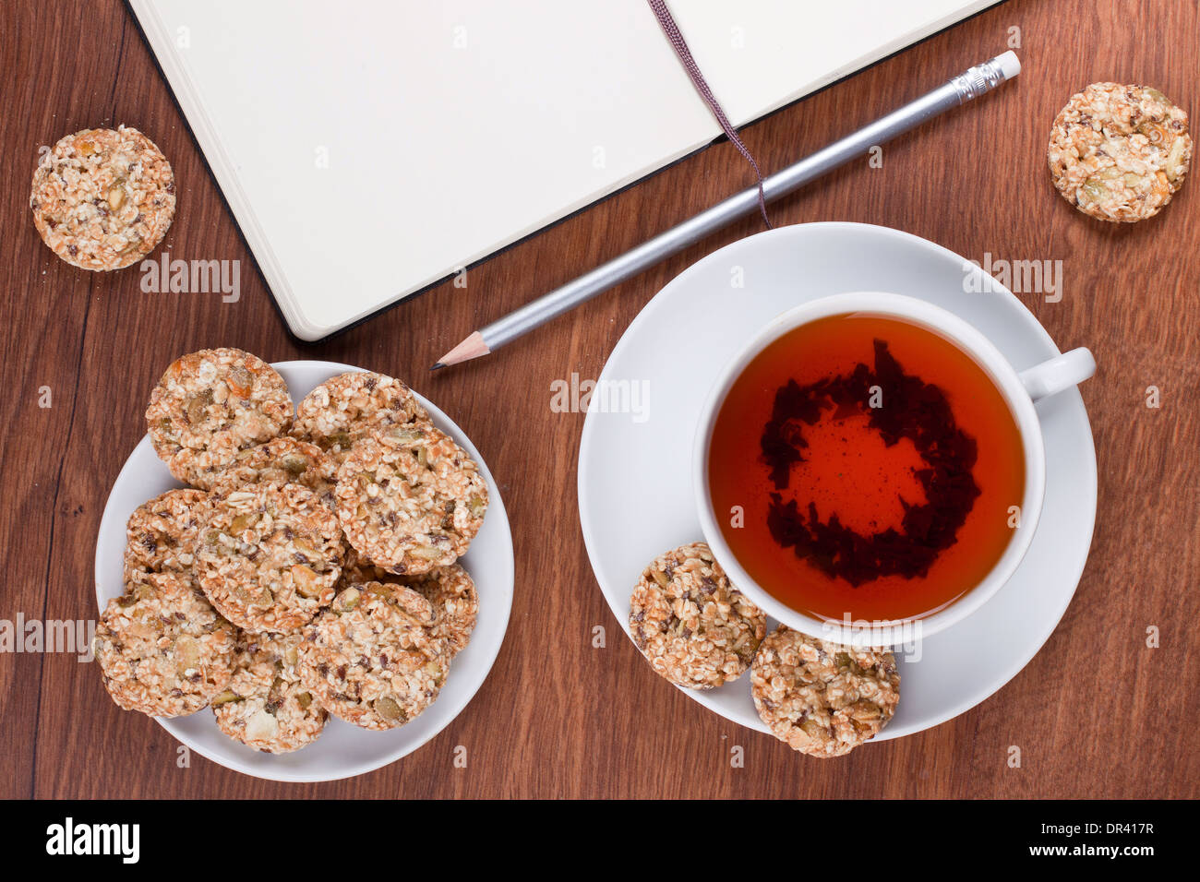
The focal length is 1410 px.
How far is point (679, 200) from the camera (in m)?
0.43
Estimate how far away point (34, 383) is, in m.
0.43
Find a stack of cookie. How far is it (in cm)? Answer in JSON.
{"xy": [294, 554], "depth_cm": 38.6}
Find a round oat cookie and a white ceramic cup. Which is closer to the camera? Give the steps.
Round oat cookie: pixel (822, 691), depth ≈ 39.2 cm
White ceramic cup: pixel (1006, 386), depth ≈ 34.8 cm
Comparison: 34.8 < 39.2
Closer to the camera: white ceramic cup
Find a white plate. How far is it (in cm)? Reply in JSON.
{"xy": [694, 360], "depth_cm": 39.0}
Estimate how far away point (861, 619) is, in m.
0.36
